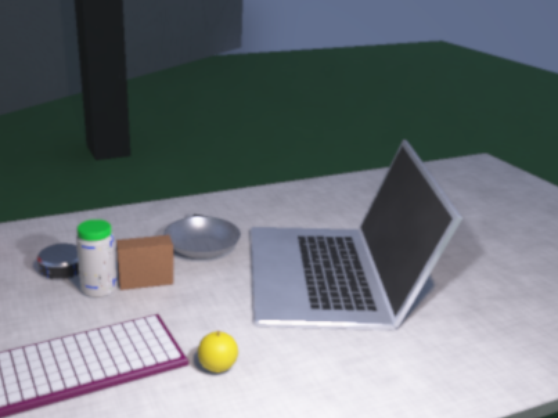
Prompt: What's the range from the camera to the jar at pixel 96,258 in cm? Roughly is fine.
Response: 102 cm

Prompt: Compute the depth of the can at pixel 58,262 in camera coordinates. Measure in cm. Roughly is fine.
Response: 109 cm

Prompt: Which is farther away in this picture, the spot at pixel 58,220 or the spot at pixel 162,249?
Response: the spot at pixel 58,220

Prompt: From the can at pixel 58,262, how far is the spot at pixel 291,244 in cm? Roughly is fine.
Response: 45 cm

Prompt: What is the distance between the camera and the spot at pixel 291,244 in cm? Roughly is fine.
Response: 126 cm

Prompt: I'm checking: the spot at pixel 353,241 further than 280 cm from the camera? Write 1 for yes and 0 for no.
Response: 0

